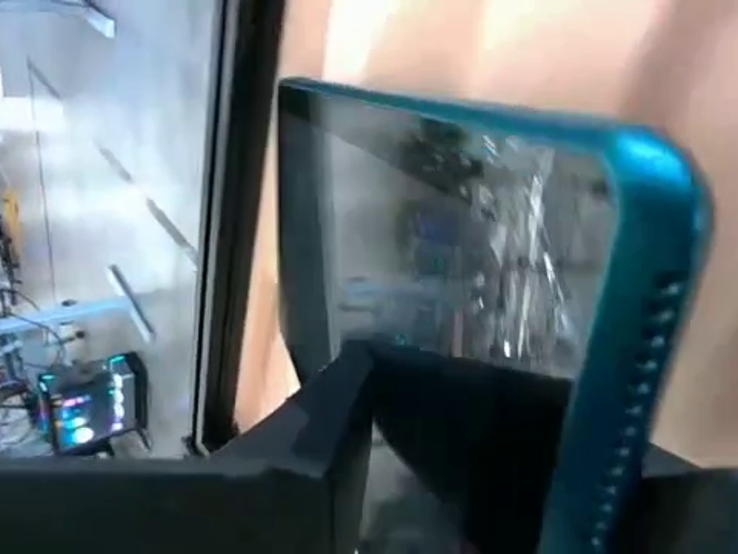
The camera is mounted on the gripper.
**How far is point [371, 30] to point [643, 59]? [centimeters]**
Just about 9.1cm.

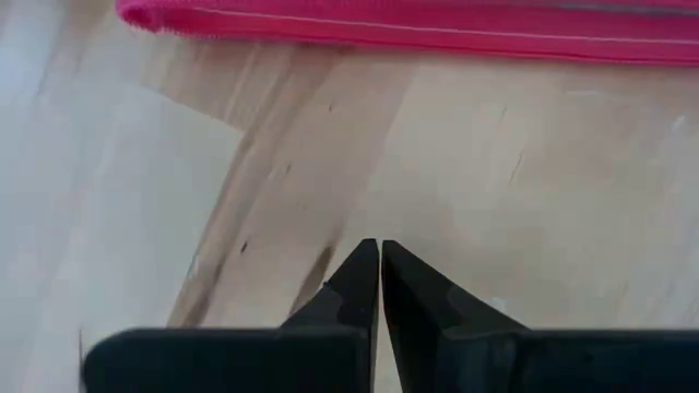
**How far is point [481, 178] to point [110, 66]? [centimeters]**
Just about 13.2cm.

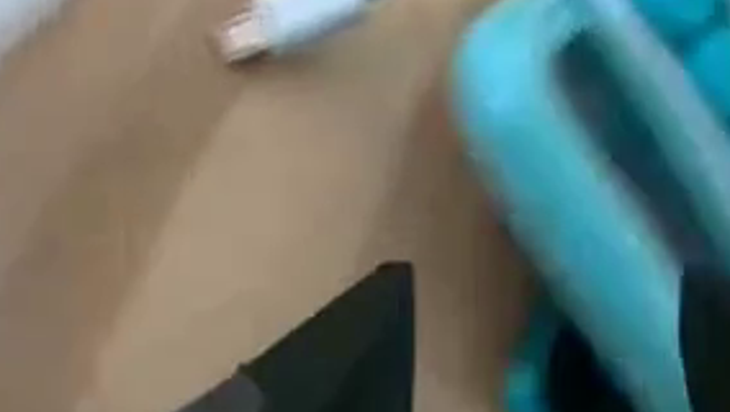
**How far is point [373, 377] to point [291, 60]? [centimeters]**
Just about 7.9cm.

